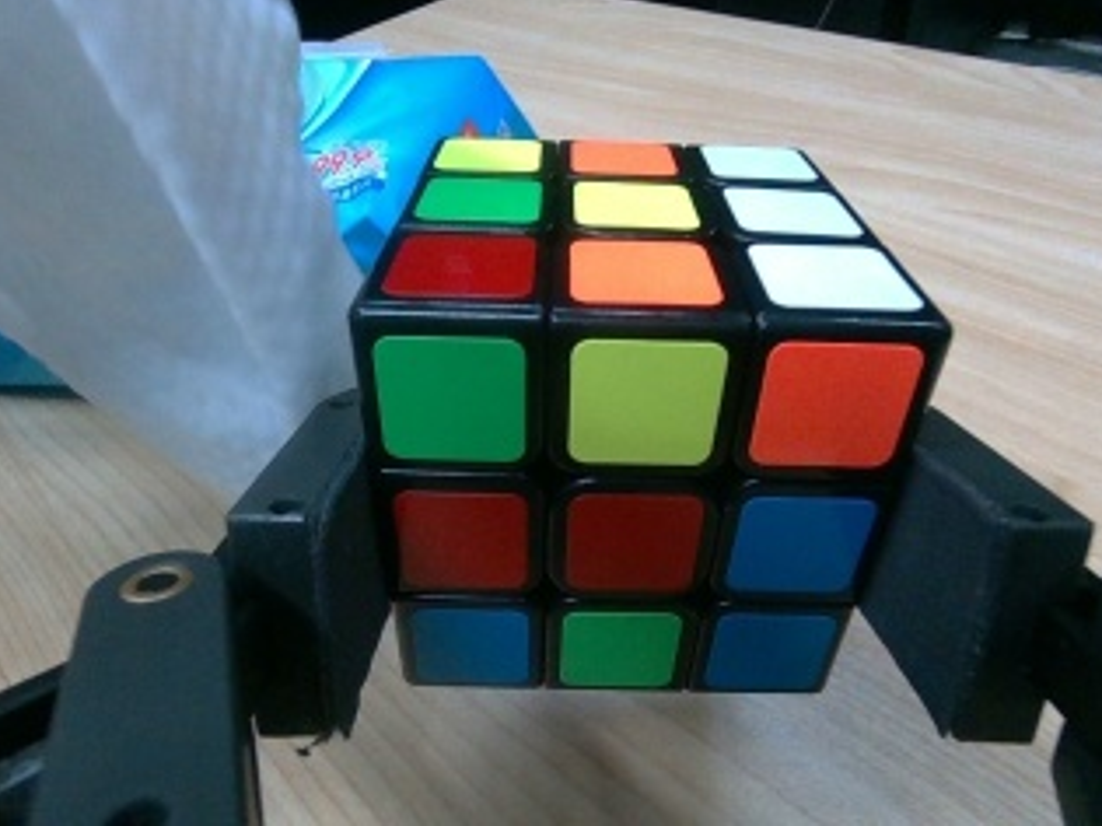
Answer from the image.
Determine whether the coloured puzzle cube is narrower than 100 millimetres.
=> yes
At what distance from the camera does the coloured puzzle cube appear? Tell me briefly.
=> Around 74 millimetres.
